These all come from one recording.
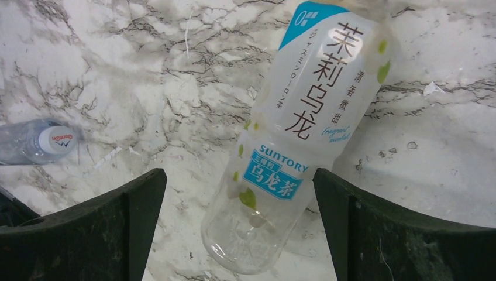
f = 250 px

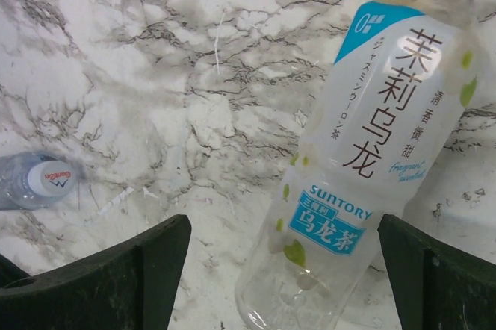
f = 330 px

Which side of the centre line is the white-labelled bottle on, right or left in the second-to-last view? left
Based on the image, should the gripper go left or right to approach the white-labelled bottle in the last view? left
